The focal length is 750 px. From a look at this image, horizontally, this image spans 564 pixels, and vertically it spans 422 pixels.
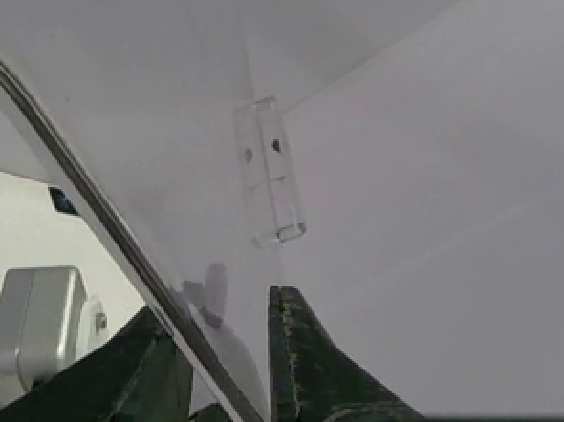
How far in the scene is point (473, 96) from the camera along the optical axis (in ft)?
2.739

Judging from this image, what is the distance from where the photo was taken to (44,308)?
22.8 cm

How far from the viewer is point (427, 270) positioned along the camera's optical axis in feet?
2.720

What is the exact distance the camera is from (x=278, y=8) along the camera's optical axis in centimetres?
74.3

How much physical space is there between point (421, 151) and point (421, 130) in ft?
0.080

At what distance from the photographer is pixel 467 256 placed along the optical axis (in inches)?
31.98

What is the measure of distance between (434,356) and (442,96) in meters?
0.288

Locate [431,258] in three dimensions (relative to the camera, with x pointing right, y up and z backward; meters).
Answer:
(0.163, -0.052, -0.830)

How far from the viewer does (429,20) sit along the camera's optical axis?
0.869 meters

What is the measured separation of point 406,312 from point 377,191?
14.1 cm

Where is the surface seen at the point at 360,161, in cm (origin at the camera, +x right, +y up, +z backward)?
(9.1, 5.8, -88.4)

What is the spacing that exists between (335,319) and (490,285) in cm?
18.0

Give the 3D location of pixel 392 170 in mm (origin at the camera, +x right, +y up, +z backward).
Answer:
(126, 46, -865)

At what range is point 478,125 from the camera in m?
0.827

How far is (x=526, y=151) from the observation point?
0.799 metres

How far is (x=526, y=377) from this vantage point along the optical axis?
766mm

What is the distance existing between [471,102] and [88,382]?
2.593 ft
